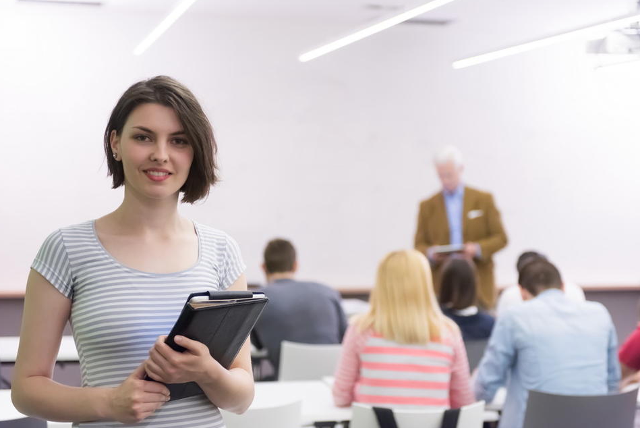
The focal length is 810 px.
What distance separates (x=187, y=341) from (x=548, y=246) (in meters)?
6.37

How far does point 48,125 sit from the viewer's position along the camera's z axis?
2700 mm

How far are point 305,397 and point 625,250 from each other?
1.81m

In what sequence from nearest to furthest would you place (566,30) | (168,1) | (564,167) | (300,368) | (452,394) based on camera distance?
(452,394) → (300,368) → (566,30) → (168,1) → (564,167)

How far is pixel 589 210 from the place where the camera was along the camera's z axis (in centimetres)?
641

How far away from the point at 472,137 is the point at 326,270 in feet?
5.83

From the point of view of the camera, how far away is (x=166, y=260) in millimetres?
1488

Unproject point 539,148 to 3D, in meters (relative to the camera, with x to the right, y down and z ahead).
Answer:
(1.98, -0.59, 7.28)

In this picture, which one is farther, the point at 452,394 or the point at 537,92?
the point at 537,92

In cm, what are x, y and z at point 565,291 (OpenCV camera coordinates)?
(140, 44, 460)

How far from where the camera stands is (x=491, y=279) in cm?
611

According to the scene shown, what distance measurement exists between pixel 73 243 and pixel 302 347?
2.36m

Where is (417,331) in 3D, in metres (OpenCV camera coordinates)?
(0.37, 0.44, 3.04)

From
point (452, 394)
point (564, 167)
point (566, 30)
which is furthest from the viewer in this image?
point (564, 167)

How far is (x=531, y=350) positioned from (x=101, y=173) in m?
2.05

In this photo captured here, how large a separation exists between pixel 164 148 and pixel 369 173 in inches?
225

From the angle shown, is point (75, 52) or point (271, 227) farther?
point (271, 227)

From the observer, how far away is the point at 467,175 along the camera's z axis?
726cm

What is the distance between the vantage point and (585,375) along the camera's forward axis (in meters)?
3.16

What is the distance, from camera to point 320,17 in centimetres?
684

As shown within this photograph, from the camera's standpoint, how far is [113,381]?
1.41 m

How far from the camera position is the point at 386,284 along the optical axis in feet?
10.3
